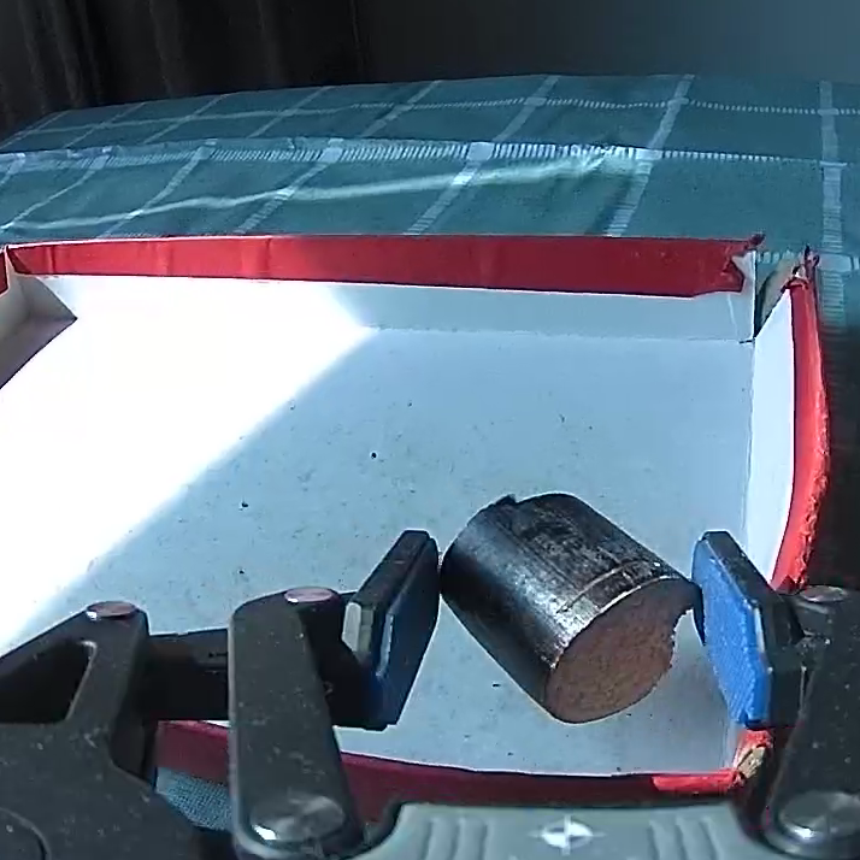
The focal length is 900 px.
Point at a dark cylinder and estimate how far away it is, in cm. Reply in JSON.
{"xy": [564, 632], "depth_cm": 11.9}
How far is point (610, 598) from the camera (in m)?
0.121
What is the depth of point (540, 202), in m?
0.413
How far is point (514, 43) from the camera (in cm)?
123.2
